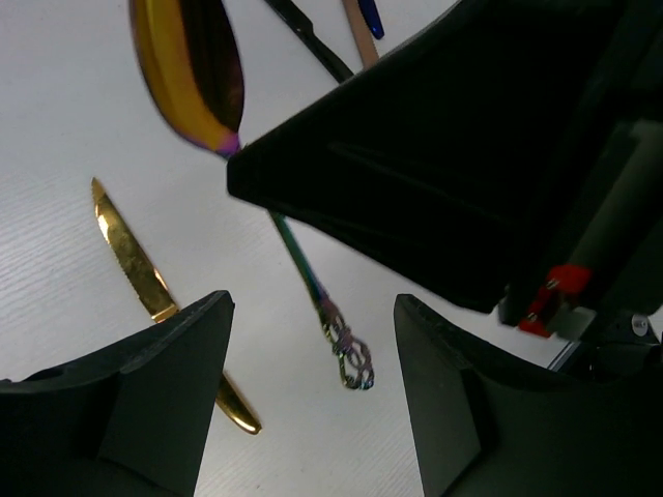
real distance the spot at pixel x=272, y=36 to the spot at pixel x=349, y=430: 33.8 centimeters
the spot at pixel x=459, y=203 vs the spot at pixel x=349, y=430 nearer: the spot at pixel x=459, y=203
far object the spot at pixel x=263, y=338 vs the spot at pixel x=638, y=83: the spot at pixel x=263, y=338
